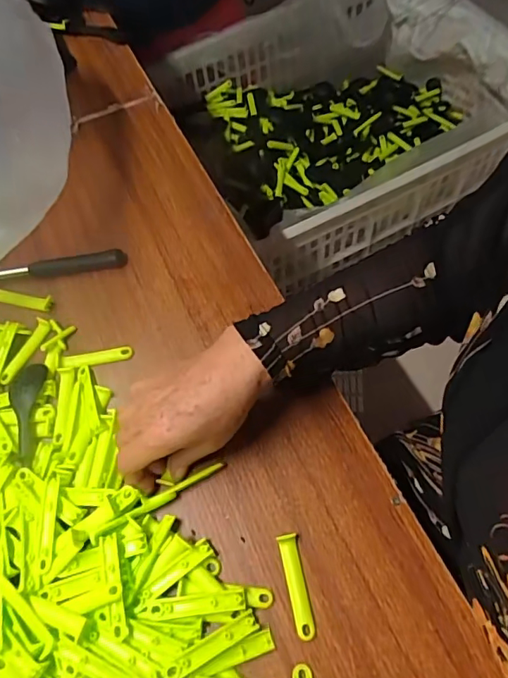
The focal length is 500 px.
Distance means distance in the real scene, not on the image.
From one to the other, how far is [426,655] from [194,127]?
1.152m

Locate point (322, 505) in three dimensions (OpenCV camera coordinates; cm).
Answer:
(5.9, 14.3, 43.7)

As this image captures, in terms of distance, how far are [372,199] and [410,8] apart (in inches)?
24.28

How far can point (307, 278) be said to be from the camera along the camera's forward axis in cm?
107.9

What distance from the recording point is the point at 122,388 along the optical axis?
504 mm

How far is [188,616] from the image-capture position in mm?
399

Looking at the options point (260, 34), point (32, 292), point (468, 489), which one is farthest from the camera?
point (260, 34)

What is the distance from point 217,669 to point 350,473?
18.3cm

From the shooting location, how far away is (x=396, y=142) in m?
1.206

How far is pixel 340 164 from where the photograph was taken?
117.0 centimetres

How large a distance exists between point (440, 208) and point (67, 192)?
2.805ft

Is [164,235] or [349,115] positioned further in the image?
[349,115]

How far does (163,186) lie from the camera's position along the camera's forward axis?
609 mm

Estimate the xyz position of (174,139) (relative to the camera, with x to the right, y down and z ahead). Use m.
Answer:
(-0.102, -0.257, 0.640)

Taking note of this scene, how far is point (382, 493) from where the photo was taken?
1.444 feet

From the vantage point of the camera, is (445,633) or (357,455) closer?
(445,633)

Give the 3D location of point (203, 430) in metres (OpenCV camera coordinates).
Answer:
(-0.040, 0.071, 0.398)

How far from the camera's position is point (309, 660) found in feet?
1.279

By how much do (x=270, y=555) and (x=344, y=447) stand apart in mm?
112

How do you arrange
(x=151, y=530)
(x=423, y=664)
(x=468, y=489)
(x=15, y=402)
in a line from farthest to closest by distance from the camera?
(x=15, y=402), (x=151, y=530), (x=423, y=664), (x=468, y=489)

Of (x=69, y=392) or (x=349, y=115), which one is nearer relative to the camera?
(x=69, y=392)

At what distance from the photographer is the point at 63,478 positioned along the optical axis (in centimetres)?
46.2

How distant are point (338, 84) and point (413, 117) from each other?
0.227m
